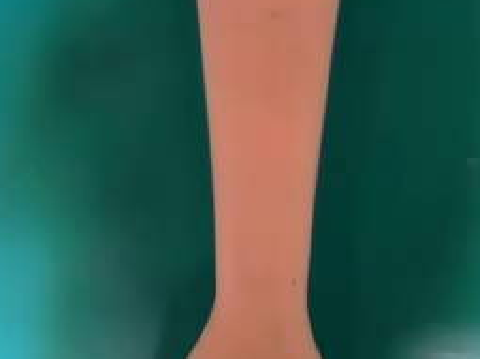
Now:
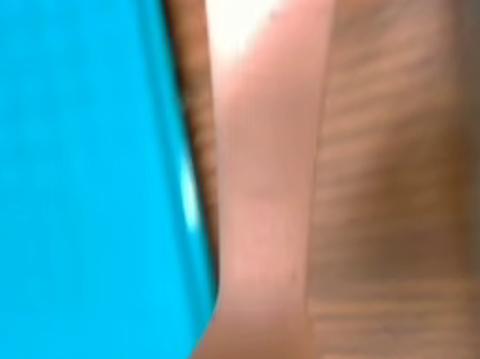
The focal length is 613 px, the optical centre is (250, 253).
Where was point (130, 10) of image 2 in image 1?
out of view
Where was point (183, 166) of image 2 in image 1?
out of view
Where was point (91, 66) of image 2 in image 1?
out of view
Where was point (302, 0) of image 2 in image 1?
moved
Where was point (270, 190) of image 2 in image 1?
moved
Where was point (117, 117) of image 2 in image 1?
out of view
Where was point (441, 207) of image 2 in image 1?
out of view
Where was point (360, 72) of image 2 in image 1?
out of view
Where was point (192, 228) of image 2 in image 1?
out of view
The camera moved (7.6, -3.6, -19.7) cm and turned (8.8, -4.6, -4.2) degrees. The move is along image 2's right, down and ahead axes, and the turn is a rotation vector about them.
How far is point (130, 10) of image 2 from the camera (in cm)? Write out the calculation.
Same point in image 1: out of view, so can't triangulate
Depth: about 23.9 cm
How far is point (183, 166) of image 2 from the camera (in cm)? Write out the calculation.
Same point in image 1: out of view, so can't triangulate
Depth: about 24.7 cm
